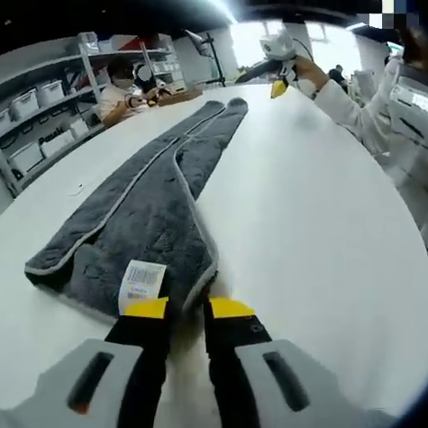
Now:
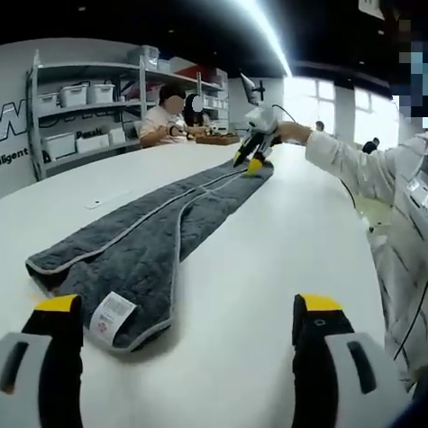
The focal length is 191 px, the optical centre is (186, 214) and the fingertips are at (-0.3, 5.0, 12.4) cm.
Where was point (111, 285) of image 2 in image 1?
[126, 256]
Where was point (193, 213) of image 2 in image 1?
[185, 158]
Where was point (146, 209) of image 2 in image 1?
[135, 169]
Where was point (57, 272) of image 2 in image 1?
[60, 266]
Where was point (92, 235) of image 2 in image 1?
[86, 214]
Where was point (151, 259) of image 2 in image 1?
[162, 209]
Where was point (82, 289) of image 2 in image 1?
[95, 272]
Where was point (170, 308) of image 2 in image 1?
[208, 250]
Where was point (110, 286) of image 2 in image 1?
[126, 257]
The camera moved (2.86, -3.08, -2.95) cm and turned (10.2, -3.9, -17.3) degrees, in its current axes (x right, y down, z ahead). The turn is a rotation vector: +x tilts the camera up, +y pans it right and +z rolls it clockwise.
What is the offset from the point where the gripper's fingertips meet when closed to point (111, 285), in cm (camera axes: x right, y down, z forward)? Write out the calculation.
Match in image 1: (126, 256)
Lens distortion: too large to triangulate
Estimated depth ~ 20.0 cm
Right of the camera ~ -8.7 cm
Down from the camera ~ 8.3 cm
Offset = (right, down, depth) - fingertips = (-8.7, 8.3, 20.0) - (-0.3, 5.0, 12.4) = (-8.4, 3.3, 7.6) cm
Between the fingers? no
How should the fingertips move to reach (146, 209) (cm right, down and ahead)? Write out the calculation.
Match in image 1: (135, 169)
Lens distortion: too large to triangulate
Estimated depth ~ 37.3 cm
Right of the camera = (x - centre x) * depth / focal length = (146 - 186) * 37.3 / 191 = -7.8 cm
Down from the camera = (y - centre y) * depth / focal length = (209 - 214) * 37.3 / 191 = -1.0 cm
Offset = (right, down, depth) - fingertips = (-7.8, -1.0, 37.3) - (-0.3, 5.0, 12.4) = (-7.5, -6.0, 24.9) cm
Between the fingers? no
